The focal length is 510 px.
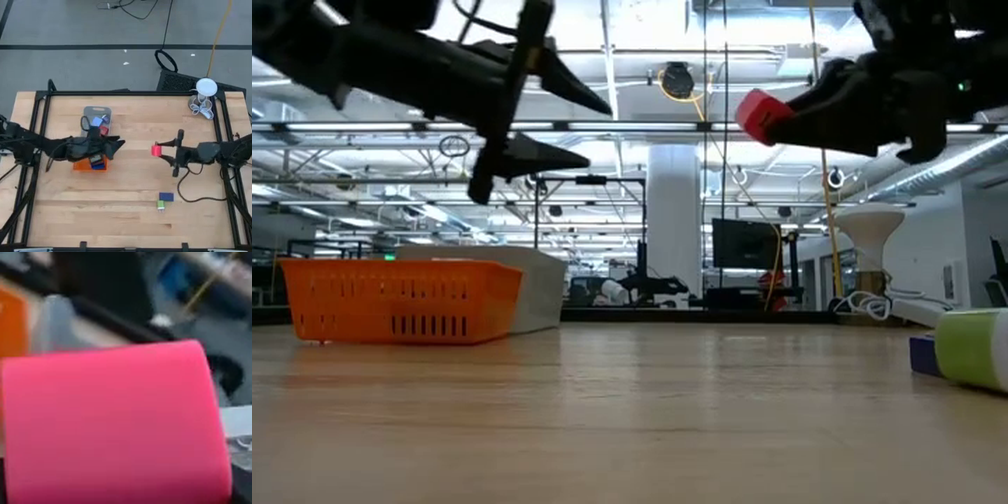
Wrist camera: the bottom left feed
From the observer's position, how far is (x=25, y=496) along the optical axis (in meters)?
0.080

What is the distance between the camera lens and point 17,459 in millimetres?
81

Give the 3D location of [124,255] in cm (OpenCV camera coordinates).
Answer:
(-0.2, -6.5, 27.2)

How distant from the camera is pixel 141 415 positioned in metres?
0.085

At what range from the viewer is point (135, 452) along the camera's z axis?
8.3 cm

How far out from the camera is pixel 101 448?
82 millimetres

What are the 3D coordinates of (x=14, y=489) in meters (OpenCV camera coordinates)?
(-0.018, 0.018, 0.080)

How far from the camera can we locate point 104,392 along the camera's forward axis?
0.283 feet

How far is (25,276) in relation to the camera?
60.2cm

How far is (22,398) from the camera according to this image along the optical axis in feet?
0.278

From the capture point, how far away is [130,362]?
0.090 m

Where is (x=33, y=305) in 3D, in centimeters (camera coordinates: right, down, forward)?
(-11.1, -8.5, 59.2)
